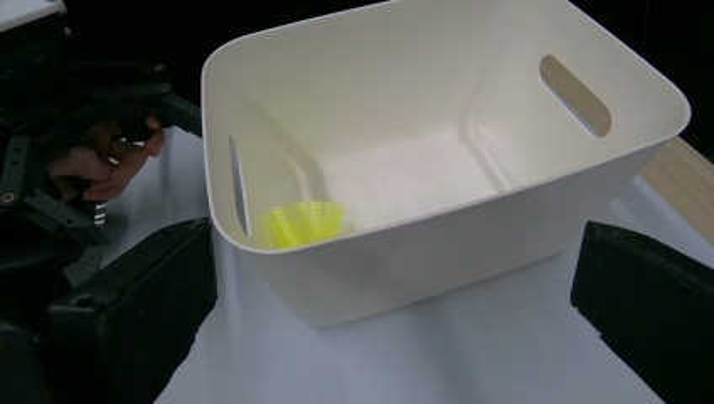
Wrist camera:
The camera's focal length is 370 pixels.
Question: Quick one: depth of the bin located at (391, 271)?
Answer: 211mm

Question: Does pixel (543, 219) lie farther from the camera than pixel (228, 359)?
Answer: nope

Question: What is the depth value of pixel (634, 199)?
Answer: 329mm

